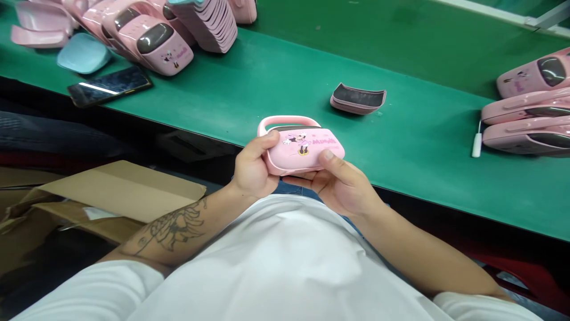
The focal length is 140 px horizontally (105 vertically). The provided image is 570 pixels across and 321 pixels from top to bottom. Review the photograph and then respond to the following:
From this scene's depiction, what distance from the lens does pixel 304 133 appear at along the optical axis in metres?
0.18

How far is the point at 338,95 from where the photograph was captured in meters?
0.30

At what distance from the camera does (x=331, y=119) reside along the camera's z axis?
0.34 meters

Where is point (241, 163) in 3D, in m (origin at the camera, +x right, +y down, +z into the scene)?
(-0.052, 0.004, 0.168)

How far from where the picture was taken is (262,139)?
0.16 m

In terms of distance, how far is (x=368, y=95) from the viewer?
0.31 m

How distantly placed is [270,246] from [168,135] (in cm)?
80.3

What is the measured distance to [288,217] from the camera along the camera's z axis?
0.24 metres

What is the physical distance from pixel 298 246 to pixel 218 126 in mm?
330

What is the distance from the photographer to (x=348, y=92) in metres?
0.32

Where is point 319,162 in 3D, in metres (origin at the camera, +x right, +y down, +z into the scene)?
(0.041, 0.003, 0.165)

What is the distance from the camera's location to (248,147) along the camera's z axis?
0.537 feet

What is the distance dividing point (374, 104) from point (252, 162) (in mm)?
320

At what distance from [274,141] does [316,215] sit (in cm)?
20.7

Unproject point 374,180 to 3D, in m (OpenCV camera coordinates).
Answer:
(0.213, 0.062, 0.331)

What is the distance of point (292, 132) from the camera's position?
0.18 metres

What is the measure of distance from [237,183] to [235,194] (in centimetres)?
2.2

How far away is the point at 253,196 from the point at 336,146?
0.14 m
